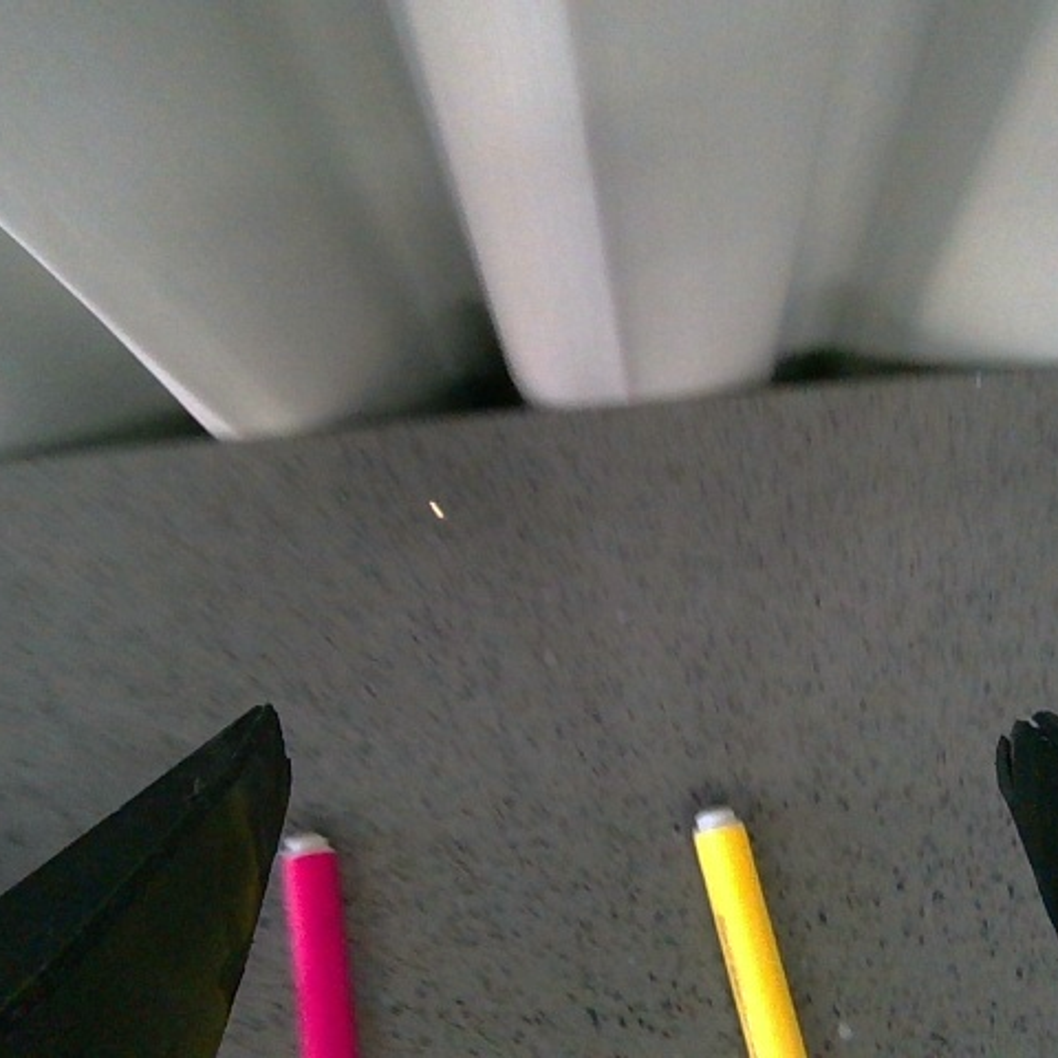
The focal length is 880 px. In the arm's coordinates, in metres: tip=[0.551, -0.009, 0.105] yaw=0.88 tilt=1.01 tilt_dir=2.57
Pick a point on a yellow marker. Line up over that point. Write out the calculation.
Yellow marker: at (743, 940)
Where the gripper would land: (686, 897)
Error right in the image ≈ 0.016 m
Error up in the image ≈ -0.013 m
Image right, in the arm's axes = (cos(yaw), sin(yaw)) = (cos(0.88), sin(0.88)) = (0.637, 0.771)
Image up, in the arm's axes = (-sin(yaw), cos(yaw)) = (-0.771, 0.637)
Move = error right × image right + error up × image up = 0.016 × (0.637, 0.771) + (-0.013) × (-0.771, 0.637) = (0.020, 0.004) m
Target = tip + move = (0.551, -0.009) + (0.020, 0.004) = (0.571, -0.005) m
Length of the move = √(0.020² + 0.004²) = 0.02040 m
Lined up already (within 0.02 m)? 0.02040 ≥ 0.02, so no
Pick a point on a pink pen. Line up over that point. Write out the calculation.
Pink pen: at (320, 948)
Where the gripper would land: (686, 897)
Error right in the image ≈ -0.111 m
Error up in the image ≈ -0.016 m
Image right, in the arm's axes = (cos(yaw), sin(yaw)) = (cos(0.88), sin(0.88)) = (0.637, 0.771)
Image up, in the arm's axes = (-sin(yaw), cos(yaw)) = (-0.771, 0.637)
Move = error right × image right + error up × image up = -0.111 × (0.637, 0.771) + (-0.016) × (-0.771, 0.637) = (-0.058, -0.096) m
Target = tip + move = (0.551, -0.009) + (-0.058, -0.096) = (0.493, -0.105) m
Length of the move = √((-0.058)² + (-0.096)²) = 0.112 m
Lined up already (within 0.02 m)? 0.112 ≥ 0.02, so no
